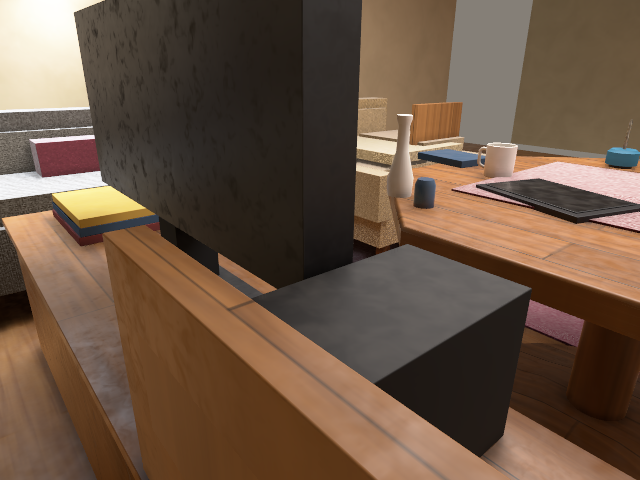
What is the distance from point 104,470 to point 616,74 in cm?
781.0

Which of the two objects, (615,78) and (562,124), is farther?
(562,124)

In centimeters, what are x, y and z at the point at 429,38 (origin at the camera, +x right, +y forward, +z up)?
(119.1, 480.9, 219.2)

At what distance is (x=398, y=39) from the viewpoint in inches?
177.77

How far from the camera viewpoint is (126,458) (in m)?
0.669

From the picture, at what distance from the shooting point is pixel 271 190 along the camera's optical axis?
25.80 inches

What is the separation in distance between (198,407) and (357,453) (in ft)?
0.672

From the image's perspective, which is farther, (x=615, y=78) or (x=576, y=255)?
(x=615, y=78)

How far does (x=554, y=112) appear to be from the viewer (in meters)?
7.199

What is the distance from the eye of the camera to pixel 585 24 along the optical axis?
21.650 ft

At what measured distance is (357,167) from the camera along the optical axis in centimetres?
255.3

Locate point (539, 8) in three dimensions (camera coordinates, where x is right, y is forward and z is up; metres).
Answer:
(3.490, 7.030, 3.681)

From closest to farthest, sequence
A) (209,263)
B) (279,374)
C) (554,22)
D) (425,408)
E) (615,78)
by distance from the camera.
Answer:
(279,374), (425,408), (209,263), (615,78), (554,22)

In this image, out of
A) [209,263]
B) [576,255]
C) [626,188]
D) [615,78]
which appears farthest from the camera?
[615,78]

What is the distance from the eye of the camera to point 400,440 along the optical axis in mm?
224

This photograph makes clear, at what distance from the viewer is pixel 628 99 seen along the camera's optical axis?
6396 mm

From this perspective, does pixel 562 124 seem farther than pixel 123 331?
Yes

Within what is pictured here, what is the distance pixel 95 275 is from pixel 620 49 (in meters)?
7.640

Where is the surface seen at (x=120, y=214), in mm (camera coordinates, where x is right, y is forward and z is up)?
(-675, 1497, 86)

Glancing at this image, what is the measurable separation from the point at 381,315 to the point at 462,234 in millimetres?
531

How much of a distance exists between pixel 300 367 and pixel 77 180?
2.387 metres

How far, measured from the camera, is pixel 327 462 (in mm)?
230

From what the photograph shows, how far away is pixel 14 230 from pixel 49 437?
2.382 ft
